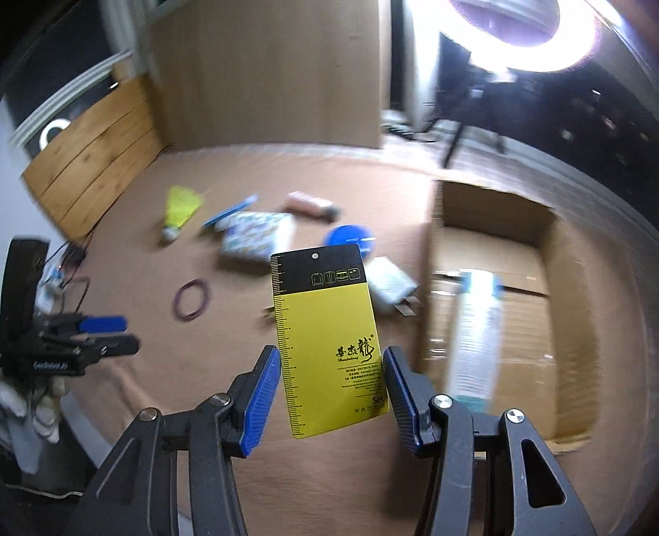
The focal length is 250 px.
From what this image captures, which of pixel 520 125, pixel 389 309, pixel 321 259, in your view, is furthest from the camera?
pixel 520 125

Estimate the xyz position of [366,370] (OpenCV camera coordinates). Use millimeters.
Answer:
(18, 41, 120)

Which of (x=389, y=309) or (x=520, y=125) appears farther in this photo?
(x=520, y=125)

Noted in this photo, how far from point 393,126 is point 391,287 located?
385mm

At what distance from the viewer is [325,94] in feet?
1.12

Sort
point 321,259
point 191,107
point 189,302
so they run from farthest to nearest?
point 191,107 > point 189,302 > point 321,259

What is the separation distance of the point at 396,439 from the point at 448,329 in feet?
0.36

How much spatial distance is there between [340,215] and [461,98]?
1.008 ft

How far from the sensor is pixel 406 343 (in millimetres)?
220

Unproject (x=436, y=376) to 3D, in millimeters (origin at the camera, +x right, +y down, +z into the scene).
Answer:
(89, 76, 193)

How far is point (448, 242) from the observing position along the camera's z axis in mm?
265

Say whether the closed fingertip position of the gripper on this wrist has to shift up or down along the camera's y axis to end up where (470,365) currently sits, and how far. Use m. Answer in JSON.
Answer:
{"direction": "down", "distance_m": 0.024}

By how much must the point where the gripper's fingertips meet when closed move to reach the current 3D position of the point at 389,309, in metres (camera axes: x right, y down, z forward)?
(0.052, -0.016, 0.096)

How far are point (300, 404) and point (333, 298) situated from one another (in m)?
0.06

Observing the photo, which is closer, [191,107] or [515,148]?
[515,148]

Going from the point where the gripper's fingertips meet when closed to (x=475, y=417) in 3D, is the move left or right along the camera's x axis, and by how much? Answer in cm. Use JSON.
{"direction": "right", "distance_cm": 4.7}

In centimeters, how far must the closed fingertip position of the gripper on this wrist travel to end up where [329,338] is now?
1.2

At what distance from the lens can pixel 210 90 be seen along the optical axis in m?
0.38

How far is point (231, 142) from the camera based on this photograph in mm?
471

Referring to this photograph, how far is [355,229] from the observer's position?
27.8 centimetres

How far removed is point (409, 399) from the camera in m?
0.08

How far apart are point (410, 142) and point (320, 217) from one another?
0.26 meters

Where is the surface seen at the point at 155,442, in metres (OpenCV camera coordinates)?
(-0.051, 0.045, 0.050)

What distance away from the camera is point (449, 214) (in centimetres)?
26.7

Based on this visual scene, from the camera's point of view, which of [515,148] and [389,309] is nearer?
[389,309]

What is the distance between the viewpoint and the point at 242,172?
39.7cm
